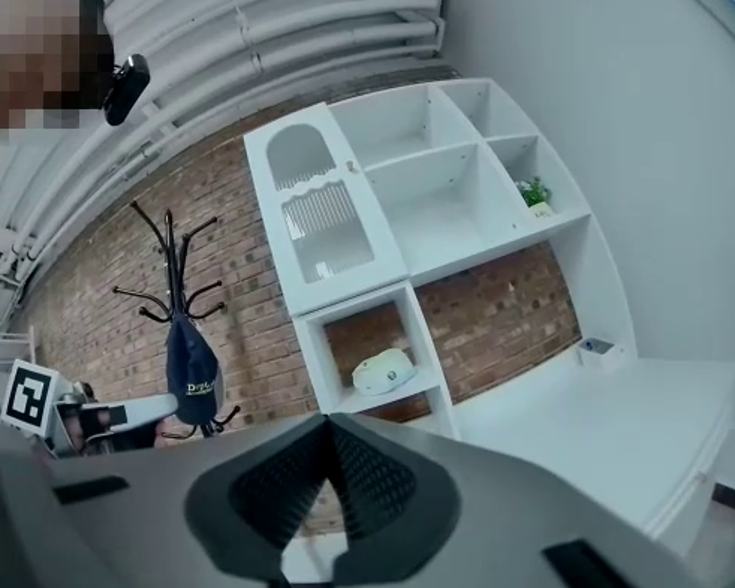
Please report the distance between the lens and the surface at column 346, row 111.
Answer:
68.8cm
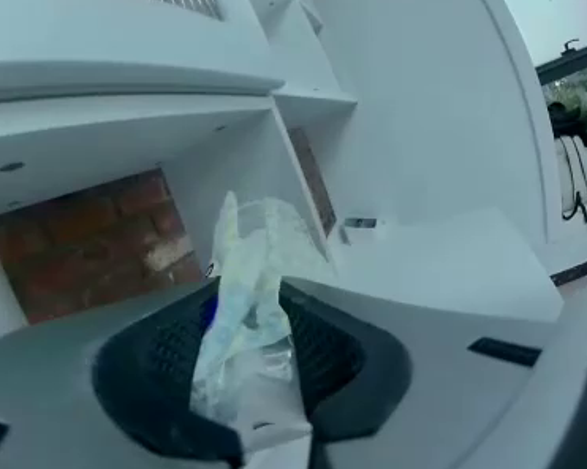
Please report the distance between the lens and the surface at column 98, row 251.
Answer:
31.3cm
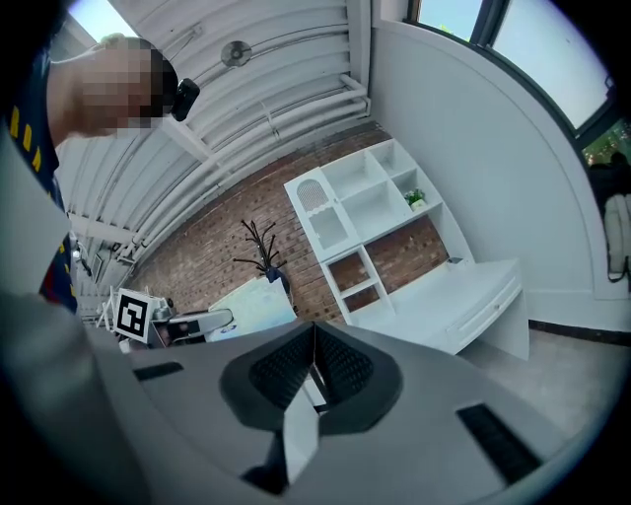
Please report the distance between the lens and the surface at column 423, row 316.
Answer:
79.6cm
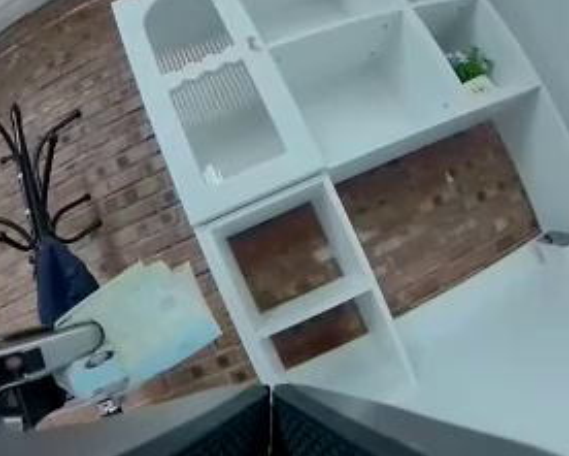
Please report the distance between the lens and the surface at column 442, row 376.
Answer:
68.8cm
